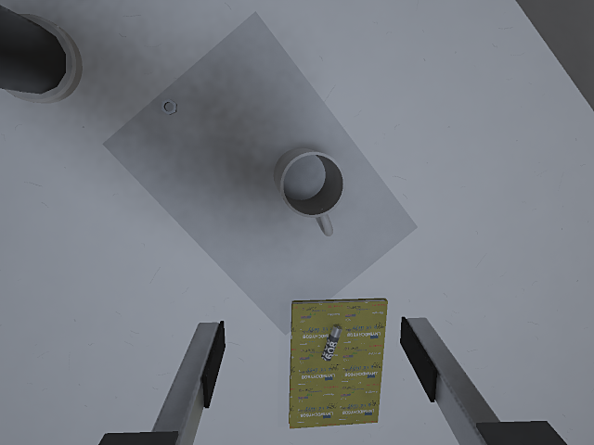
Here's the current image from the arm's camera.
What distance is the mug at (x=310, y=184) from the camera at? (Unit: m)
0.516 m
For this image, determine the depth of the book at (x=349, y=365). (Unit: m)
0.575 m
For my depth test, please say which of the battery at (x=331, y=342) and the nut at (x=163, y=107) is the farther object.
the battery
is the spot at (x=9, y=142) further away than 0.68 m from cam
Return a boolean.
false
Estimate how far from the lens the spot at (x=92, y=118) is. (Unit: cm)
46.9 cm
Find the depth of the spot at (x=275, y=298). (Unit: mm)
549 mm
